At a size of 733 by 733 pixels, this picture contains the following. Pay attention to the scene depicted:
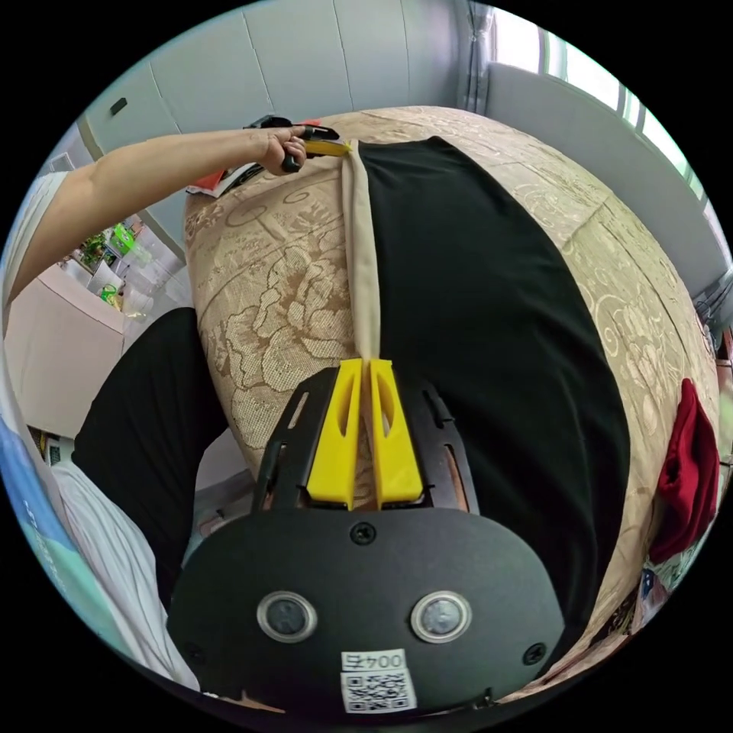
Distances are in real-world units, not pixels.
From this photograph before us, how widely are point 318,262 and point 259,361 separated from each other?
0.18 metres

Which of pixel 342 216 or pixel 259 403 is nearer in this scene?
pixel 259 403

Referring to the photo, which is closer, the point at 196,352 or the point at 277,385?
the point at 277,385

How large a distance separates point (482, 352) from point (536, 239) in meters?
0.30

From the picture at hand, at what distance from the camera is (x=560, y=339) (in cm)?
22.5

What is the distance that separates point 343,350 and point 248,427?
6.24 inches

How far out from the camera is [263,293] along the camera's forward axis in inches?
11.64

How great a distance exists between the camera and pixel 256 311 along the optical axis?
0.29m

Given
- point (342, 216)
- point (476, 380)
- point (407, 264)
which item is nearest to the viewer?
point (476, 380)

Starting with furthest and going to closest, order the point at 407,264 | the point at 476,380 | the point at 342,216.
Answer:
the point at 342,216, the point at 407,264, the point at 476,380

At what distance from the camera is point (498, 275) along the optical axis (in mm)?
259

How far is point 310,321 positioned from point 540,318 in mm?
323

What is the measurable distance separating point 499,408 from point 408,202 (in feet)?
1.29

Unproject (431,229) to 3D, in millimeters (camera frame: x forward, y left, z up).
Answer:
(300, -102, 241)

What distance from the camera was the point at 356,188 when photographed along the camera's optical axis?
0.34m

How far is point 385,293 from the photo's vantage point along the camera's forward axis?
10.18 inches

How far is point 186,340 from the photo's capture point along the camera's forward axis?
313mm

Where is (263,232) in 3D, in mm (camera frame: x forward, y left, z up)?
(345, 214, 286)

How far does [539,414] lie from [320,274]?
357mm

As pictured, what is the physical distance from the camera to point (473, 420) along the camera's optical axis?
21.8 centimetres

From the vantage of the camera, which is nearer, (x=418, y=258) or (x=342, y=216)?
(x=418, y=258)

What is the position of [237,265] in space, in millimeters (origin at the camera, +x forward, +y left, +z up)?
(320, 244, 201)

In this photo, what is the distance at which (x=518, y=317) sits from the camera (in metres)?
0.24
